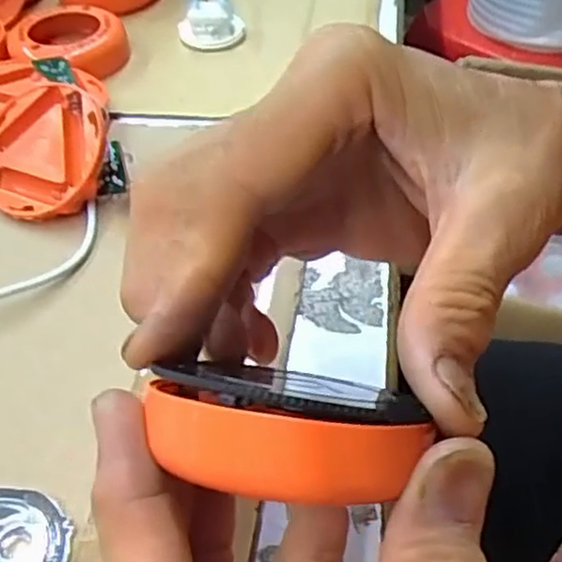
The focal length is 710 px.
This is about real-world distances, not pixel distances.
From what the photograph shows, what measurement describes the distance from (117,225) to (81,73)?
0.390 ft

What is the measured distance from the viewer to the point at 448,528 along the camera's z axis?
0.459 ft

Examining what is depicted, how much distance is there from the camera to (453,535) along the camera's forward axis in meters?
0.139

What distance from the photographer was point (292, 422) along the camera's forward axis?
13.4 centimetres

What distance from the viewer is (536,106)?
0.630ft

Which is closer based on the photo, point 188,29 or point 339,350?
point 339,350

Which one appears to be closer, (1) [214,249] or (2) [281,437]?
(2) [281,437]

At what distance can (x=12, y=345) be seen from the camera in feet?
0.945

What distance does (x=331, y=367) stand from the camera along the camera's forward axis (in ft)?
0.900

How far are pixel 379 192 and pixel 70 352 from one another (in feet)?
0.456

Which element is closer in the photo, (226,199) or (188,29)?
(226,199)

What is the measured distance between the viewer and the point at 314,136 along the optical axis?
0.569 feet

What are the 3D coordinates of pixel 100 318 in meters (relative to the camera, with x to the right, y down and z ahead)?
(-0.071, 0.015, 0.285)

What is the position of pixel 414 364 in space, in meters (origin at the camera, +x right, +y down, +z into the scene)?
(0.029, 0.018, 0.153)

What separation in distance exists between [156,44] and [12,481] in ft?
0.959

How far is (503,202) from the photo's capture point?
0.557 ft

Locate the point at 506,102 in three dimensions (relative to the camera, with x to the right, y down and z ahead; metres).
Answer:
(0.060, -0.047, 0.189)

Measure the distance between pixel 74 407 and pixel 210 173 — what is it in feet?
0.431

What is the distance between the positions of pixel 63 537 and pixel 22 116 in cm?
20.8

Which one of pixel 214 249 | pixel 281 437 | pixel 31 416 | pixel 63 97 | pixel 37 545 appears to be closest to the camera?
pixel 281 437

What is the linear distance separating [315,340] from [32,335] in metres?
0.113

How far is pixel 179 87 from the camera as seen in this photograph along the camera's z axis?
41.4 centimetres

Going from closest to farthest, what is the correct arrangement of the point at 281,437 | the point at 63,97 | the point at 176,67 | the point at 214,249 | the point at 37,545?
the point at 281,437 → the point at 214,249 → the point at 37,545 → the point at 63,97 → the point at 176,67
